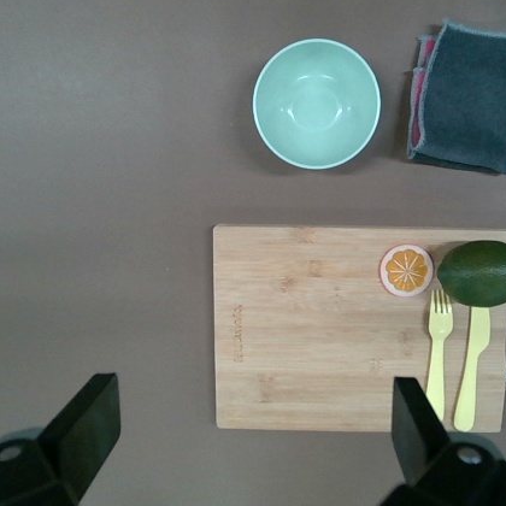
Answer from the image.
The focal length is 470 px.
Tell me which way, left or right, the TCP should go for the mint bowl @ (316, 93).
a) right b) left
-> a
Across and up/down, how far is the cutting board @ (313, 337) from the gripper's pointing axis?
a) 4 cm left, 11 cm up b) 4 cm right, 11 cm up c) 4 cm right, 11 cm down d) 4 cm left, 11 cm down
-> c
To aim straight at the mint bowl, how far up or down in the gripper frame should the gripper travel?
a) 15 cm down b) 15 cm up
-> b
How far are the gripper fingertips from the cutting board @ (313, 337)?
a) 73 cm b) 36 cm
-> b
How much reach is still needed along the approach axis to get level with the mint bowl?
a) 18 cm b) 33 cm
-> b
